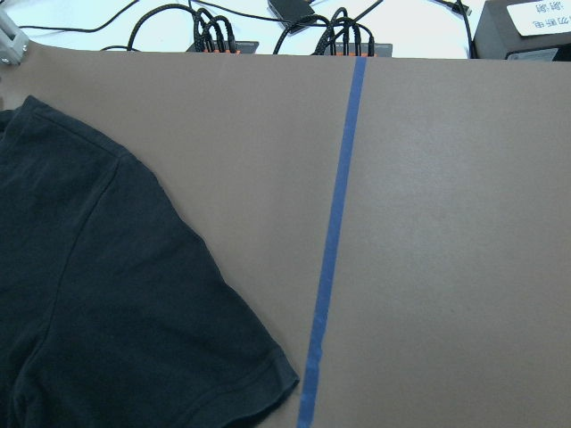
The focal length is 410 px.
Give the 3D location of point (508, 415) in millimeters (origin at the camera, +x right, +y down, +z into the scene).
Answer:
(138, 126, 256)

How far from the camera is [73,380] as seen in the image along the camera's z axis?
0.299m

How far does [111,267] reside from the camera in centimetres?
33.9

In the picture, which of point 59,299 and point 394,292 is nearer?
point 394,292

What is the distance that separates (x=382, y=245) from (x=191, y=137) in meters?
0.202

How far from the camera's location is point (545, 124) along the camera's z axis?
33.9 centimetres

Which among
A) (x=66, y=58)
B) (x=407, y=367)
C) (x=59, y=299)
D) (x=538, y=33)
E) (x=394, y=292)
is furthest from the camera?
(x=66, y=58)

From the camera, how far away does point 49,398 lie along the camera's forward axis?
295mm

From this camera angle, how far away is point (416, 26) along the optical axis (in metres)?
0.537

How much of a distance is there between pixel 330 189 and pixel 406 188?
61 millimetres

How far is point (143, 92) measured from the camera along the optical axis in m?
0.420

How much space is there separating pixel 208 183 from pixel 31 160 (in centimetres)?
18.4

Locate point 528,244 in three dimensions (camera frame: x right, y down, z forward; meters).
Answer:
(0.176, 0.023, 0.299)

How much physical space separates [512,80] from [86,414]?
433 mm

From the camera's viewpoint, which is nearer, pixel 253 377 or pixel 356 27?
pixel 253 377

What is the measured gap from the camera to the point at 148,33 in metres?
0.619

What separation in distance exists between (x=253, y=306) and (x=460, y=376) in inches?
5.85

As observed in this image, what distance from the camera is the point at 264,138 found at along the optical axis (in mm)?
374

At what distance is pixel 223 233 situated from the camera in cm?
33.9

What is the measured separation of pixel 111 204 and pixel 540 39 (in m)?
0.452

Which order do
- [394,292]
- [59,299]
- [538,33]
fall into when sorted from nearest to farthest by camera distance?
[394,292] → [59,299] → [538,33]

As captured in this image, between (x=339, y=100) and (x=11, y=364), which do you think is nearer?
(x=11, y=364)

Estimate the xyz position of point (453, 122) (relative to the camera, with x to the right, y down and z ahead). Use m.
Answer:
(0.143, -0.077, 0.352)
